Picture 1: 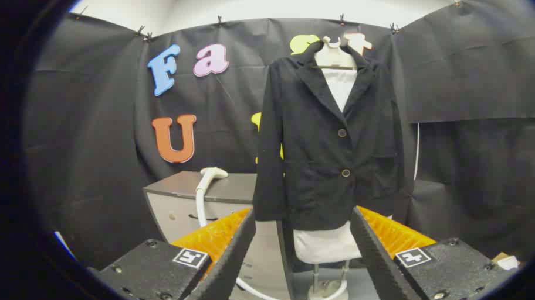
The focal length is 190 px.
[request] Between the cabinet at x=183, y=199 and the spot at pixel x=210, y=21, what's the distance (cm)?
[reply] 122.0 centimetres
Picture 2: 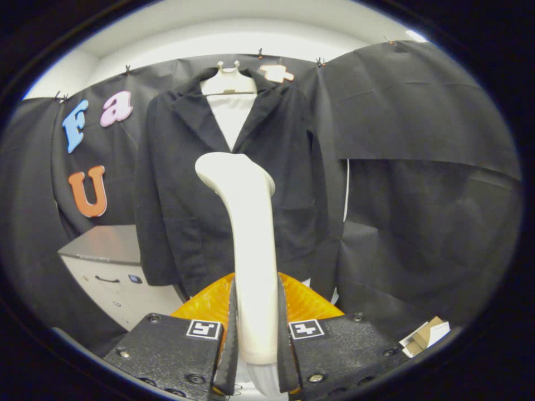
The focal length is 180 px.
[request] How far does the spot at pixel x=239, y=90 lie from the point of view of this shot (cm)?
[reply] 35.5 centimetres
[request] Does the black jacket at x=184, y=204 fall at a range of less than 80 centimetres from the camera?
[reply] Yes
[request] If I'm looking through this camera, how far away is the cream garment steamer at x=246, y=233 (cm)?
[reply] 12.7 centimetres
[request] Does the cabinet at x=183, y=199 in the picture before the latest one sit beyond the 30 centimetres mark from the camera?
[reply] Yes
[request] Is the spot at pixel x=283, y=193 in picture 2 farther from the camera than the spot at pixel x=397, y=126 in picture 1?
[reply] No
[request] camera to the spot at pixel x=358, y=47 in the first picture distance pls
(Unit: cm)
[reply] 89.7 centimetres
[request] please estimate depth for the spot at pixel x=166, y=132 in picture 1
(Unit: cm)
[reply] 102.2 centimetres
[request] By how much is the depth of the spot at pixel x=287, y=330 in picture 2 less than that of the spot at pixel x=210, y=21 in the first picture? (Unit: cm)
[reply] 87.6 centimetres
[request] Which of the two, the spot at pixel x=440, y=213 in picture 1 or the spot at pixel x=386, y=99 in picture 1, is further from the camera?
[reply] The spot at pixel x=440, y=213 in picture 1
